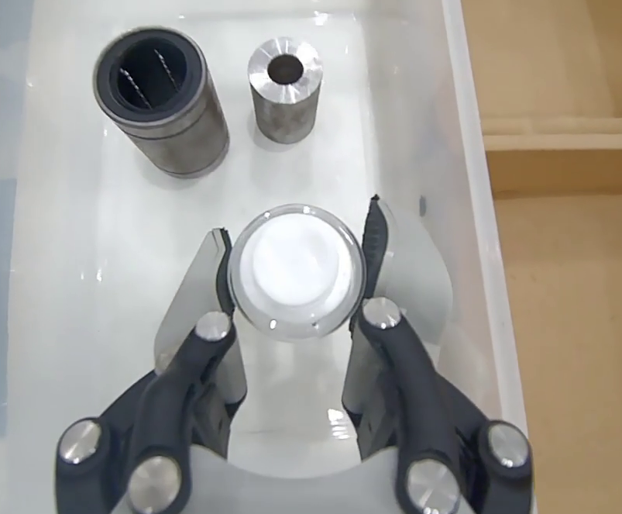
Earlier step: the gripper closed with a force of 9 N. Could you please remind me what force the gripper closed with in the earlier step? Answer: The gripper closed with a force of 9 N.
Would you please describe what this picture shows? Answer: A two-fingered gripper is positioned around a round, clear-rimmed object with a white centre, above a pale plastic bin that also holds metal cylinders.
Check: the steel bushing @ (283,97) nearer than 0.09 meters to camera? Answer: Nope
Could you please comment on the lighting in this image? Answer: The scene is brightly lit, with some shiny reflections on the bin and the metal parts.
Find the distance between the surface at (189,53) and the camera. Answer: 0.160 meters
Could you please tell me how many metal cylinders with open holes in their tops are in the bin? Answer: There are two metal cylinders with open holes in their tops.
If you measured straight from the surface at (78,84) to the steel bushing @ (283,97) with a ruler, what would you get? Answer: 0.144 meters
